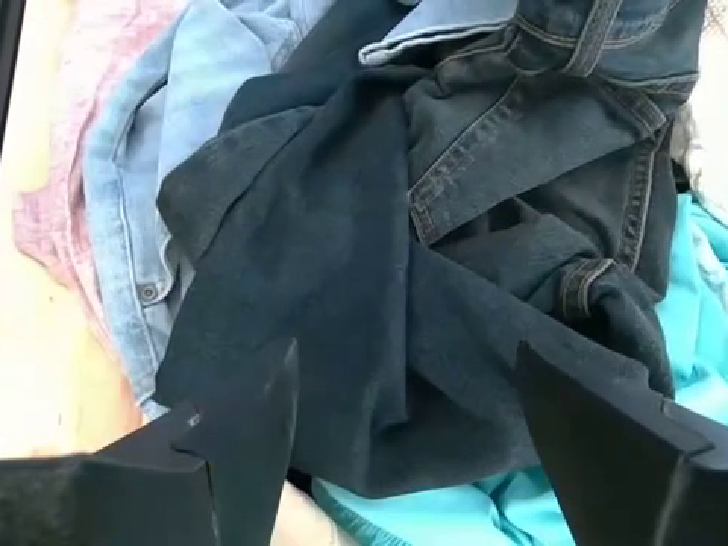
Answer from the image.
[request] Camera distance of the spot at pixel (686,176)?
[reply] Around 11.4 inches.
[request] How far is the spot at pixel (567,275) from me, looking through this camera?
[reply] 8.9 inches from the camera.
[request] How far off is the spot at pixel (93,61) from whoever took this picture?
[reply] Close to 13.6 inches.
[request] how far apart the spot at pixel (50,126) and the spot at pixel (686,176)
[reply] Approximately 16.6 inches.
[request] Check whether the spot at pixel (584,490) lies at a greater depth than the spot at pixel (247,31).
[reply] No.
[request] Tell me how far into the scene the spot at pixel (240,26) sits, measured from the camera.
[reply] It's about 13.1 inches away.
